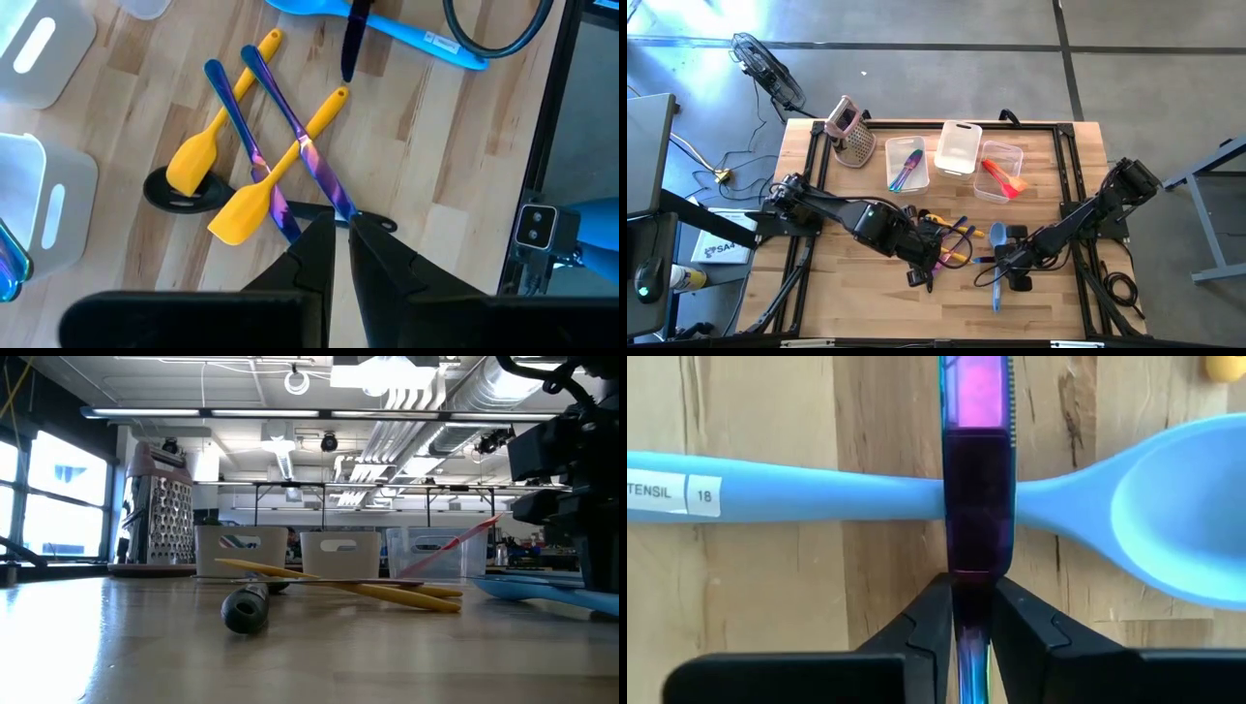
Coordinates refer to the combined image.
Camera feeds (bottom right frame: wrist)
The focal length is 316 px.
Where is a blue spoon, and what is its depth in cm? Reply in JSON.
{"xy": [801, 491], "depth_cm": 9.3}
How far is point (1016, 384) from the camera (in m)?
0.10
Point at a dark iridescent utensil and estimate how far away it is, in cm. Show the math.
Pixel: (977, 471)
Edges: (947, 530), (1014, 528)
Size in pixels = √((1014 - 947)² + (530 - 528)²) = 67 px
Physical size ≈ 1.9 cm
Depth = focal length × physical size / size in pixels = 316 × 1.9 / 67 = 9.0 cm
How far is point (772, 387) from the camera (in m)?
0.10
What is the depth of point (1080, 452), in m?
0.10
